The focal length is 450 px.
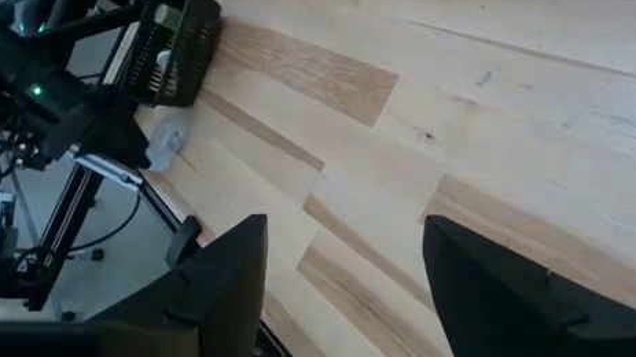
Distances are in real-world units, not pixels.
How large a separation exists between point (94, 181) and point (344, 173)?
0.450m

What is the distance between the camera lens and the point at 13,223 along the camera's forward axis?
241.5cm

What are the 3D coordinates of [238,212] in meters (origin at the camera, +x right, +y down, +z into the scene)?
(-0.078, 0.033, 0.437)

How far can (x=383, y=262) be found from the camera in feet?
1.055

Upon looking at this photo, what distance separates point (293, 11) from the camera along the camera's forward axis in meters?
0.457

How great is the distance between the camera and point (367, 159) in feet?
1.154

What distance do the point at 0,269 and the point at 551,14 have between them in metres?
0.771

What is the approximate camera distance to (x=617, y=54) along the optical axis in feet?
0.838

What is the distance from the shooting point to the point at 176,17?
1.837 ft

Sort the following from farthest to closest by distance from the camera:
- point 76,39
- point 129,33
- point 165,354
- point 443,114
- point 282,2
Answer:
point 129,33
point 76,39
point 282,2
point 443,114
point 165,354

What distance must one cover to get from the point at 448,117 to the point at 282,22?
0.233 metres

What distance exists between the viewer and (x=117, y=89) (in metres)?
0.545

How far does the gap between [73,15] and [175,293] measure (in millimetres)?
983

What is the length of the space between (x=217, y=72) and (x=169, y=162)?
12.7cm

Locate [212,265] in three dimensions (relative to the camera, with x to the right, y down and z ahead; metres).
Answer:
(-0.018, 0.015, 0.078)

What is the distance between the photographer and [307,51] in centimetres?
42.8

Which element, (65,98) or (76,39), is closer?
(65,98)

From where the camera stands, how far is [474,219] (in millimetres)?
288

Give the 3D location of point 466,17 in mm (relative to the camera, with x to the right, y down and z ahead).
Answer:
(109, -118, 324)

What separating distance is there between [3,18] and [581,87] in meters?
0.519

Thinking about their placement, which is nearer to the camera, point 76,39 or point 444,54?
point 444,54

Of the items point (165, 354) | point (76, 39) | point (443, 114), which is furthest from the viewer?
point (76, 39)

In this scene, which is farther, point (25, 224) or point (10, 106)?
point (25, 224)
